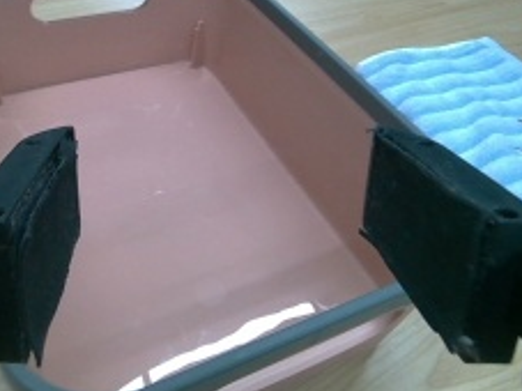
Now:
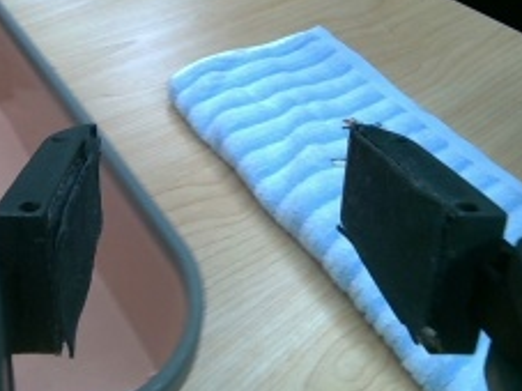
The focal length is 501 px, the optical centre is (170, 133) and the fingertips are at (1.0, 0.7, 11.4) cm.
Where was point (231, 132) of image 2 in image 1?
[419, 114]
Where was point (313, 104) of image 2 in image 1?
[490, 102]
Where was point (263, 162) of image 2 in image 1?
[451, 142]
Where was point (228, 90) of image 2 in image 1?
[411, 81]
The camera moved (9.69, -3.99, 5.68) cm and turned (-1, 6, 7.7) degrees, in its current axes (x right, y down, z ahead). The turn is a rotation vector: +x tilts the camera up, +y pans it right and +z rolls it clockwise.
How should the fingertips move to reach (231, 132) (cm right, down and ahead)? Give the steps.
Match in image 1: (419, 114)
Lens distortion: small
With the camera's turn undone = (419, 114) rotated by (1, -6, -7.7) degrees = (352, 78)
Disparity in x = 352 − 231 = 121 px
Pixels from centre = 352 − 170 = 182 px
Depth = (focal length × move right − pixels from centre × move ahead) / disparity = (501 × 9.69 − 182 × 5.68) / 121 = (4854.69 − 1033.76) / 121 = 3820.93 / 121 = 31.6 cm
Right of the camera = (x − centre x) × depth / focal length = (231 − 170) × 31.6 / 501 = 3.8 cm
Down from the camera = (y − centre y) × depth / focal length = (132 − 133) × 31.6 / 501 = -0.1 cm
From the fingertips = (right, down, depth) − fingertips = (3.8, -0.1, 31.6) − (1.0, 0.7, 11.4) = (2.8, -0.8, 20.2) cm
Between the fingers? no
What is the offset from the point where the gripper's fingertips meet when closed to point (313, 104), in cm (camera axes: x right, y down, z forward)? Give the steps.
Match in image 1: (490, 102)
Lens distortion: small
With the camera's turn undone = (490, 102) rotated by (1, -6, -7.7) degrees = (414, 58)
Disparity in x = 414 − 313 = 101 px
Pixels from centre = 414 − 170 = 244 px
Depth = (focal length × move right − pixels from centre × move ahead) / disparity = (501 × 9.69 − 244 × 5.68) / 101 = (4854.69 − 1385.92) / 101 = 3468.77 / 101 = 34.3 cm
Right of the camera = (x − centre x) × depth / focal length = (313 − 170) × 34.3 / 501 = 9.8 cm
Down from the camera = (y − centre y) × depth / focal length = (104 − 133) × 34.3 / 501 = -2.0 cm
From the fingertips = (right, down, depth) − fingertips = (9.8, -2.0, 34.3) − (1.0, 0.7, 11.4) = (8.8, -2.7, 22.9) cm
Between the fingers? no
